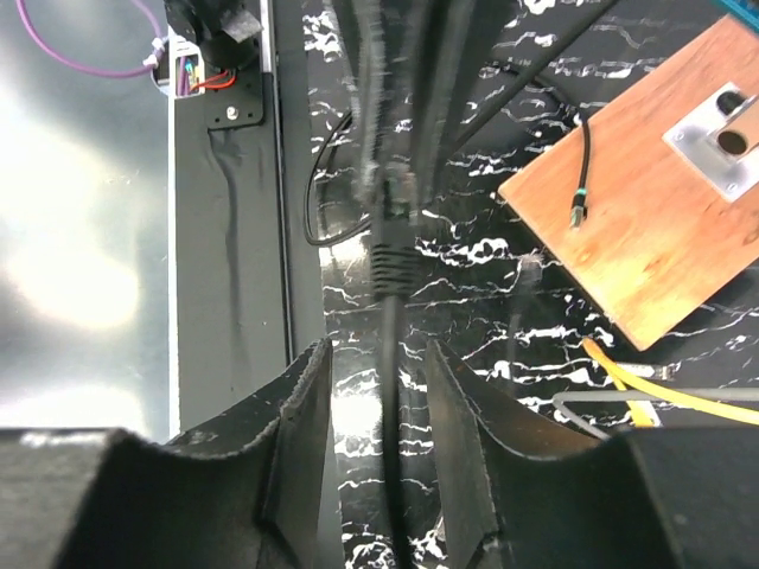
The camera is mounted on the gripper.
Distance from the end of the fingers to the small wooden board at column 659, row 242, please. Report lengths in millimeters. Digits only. 438
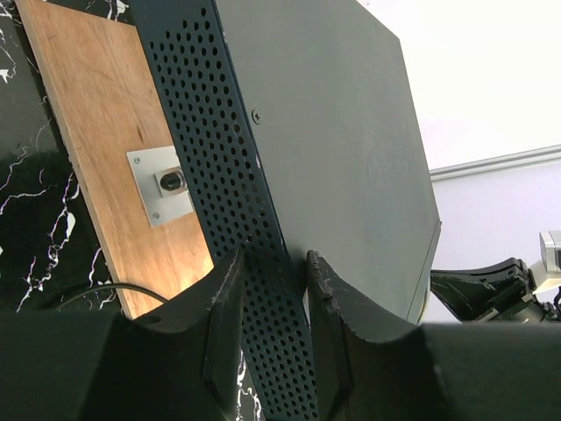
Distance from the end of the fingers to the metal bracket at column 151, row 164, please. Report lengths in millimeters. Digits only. 358
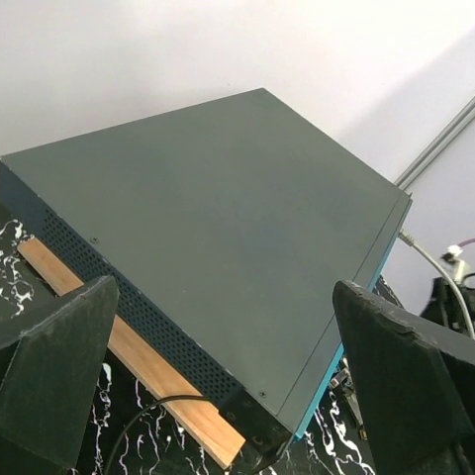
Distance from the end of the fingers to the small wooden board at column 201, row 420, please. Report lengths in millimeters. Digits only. 443
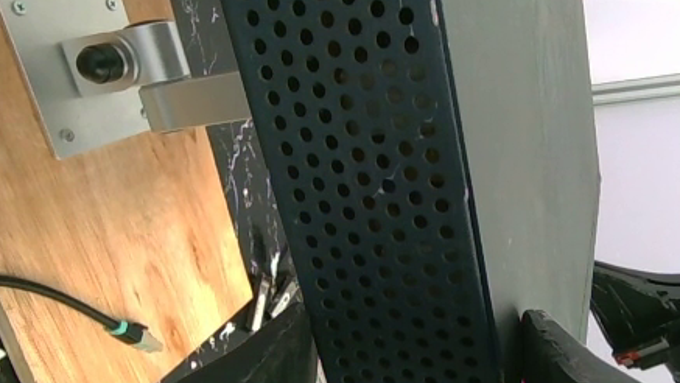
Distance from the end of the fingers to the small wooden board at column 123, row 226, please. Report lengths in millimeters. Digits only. 339
